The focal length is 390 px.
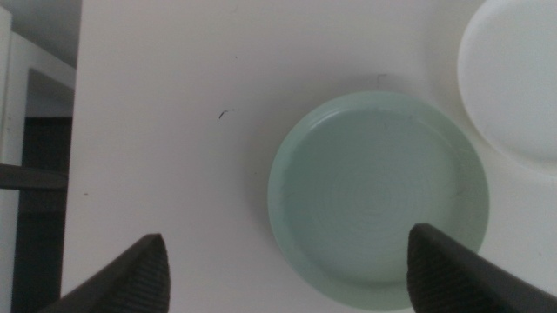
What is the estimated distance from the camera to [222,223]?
0.35 metres

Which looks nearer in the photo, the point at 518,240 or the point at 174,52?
the point at 518,240

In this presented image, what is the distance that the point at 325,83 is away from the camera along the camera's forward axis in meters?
0.37

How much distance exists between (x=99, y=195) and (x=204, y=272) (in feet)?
0.40

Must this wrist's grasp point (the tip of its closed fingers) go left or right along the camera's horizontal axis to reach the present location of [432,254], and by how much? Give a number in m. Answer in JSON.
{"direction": "right", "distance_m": 0.035}

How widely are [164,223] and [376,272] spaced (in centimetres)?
19.1

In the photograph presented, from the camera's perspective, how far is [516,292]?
78 millimetres

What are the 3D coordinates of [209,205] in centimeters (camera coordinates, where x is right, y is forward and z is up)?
(-6.2, 35.6, -4.4)

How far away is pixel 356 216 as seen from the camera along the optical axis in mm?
343

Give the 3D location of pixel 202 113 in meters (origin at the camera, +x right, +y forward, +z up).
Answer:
(-0.071, 0.371, 0.041)

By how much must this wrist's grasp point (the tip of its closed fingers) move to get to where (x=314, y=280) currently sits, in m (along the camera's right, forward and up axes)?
(0.026, 0.205, -0.071)

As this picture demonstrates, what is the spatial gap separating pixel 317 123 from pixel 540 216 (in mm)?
206

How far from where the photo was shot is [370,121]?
0.36 meters

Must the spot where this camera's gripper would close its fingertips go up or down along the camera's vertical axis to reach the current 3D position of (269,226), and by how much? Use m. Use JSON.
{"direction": "down", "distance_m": 0.031}

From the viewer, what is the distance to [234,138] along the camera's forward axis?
14.36 inches

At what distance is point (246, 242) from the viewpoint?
349 millimetres

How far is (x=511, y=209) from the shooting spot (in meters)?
0.34

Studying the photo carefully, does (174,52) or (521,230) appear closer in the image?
(521,230)

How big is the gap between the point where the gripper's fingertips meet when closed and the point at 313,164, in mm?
235

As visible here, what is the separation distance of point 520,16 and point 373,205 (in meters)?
0.23

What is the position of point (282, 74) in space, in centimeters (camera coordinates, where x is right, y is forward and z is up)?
(0.4, 37.2, 7.8)

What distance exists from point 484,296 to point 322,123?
0.929ft

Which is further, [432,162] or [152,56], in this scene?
[152,56]

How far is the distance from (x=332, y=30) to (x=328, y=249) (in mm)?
204

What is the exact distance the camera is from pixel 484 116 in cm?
35.2
